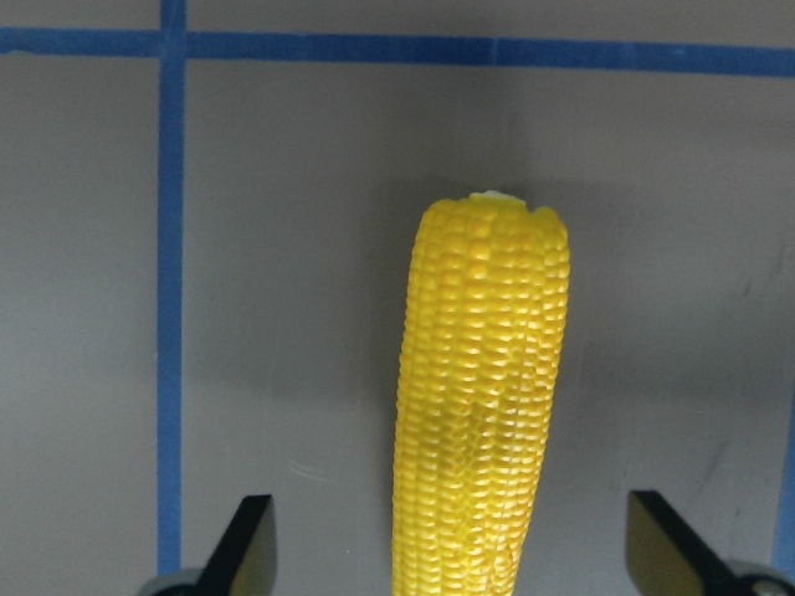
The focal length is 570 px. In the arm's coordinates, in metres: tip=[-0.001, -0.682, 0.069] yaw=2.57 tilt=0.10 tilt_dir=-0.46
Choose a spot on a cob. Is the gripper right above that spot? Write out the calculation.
Cob: at (478, 397)
Where the gripper would land: (446, 483)
Offset right in the image: about 0.009 m
Offset up in the image: about 0.026 m
Image right, in the arm's axes = (cos(yaw), sin(yaw)) = (cos(2.57), sin(2.57)) = (-0.841, 0.541)
Image up, in the arm's axes = (-sin(yaw), cos(yaw)) = (-0.541, -0.841)
Move = offset right * image right + offset up * image up = 0.009 * (-0.841, 0.541) + 0.026 * (-0.541, -0.841) = (-0.022, -0.017) m
Target = tip + move = (-0.001, -0.682) + (-0.022, -0.017) = (-0.023, -0.699) m
Distance to move = sqrt((-0.022)^2 + (-0.017)^2) = 0.028 m
Lined up (within 0.02 m)? 0.028 >= 0.02, so no
